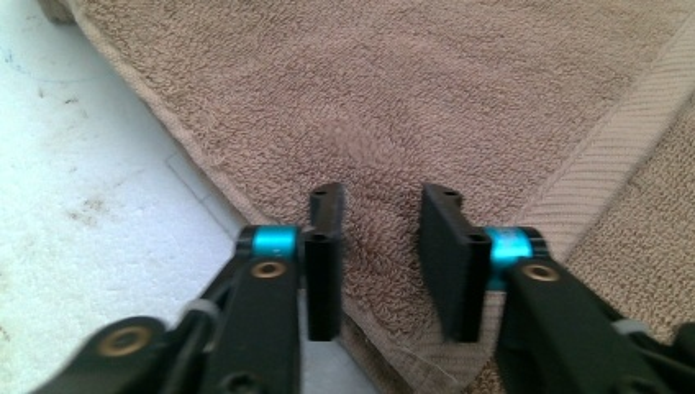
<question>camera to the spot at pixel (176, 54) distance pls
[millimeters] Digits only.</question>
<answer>142</answer>
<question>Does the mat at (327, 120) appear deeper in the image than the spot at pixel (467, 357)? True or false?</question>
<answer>true</answer>
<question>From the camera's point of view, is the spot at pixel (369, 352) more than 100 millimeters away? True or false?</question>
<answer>false</answer>
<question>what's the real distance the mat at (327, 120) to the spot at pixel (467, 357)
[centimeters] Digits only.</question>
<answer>8.5</answer>
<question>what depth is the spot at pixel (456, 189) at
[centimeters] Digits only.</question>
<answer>11.2</answer>
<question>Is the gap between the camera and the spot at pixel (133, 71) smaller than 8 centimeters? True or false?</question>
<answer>false</answer>
